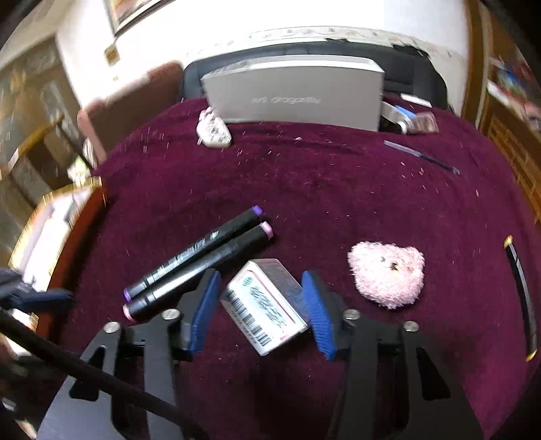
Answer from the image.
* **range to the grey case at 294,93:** 25.9 centimetres
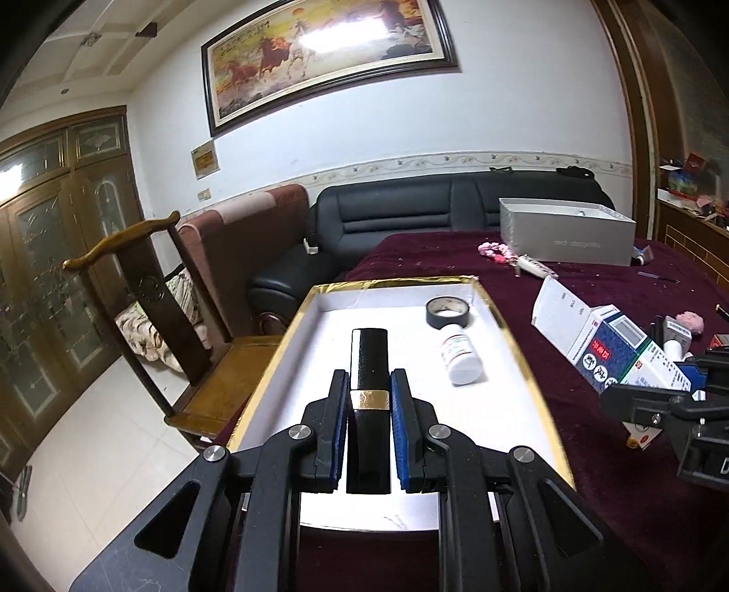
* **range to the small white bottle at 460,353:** 23.3 centimetres
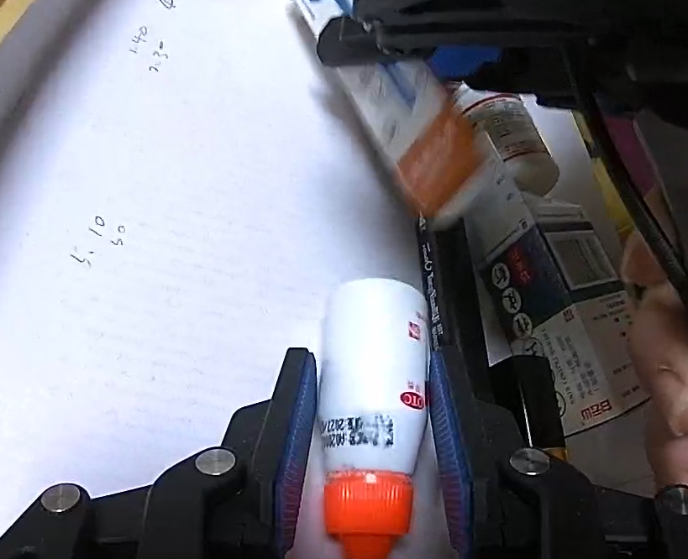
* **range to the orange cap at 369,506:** 9.5 centimetres
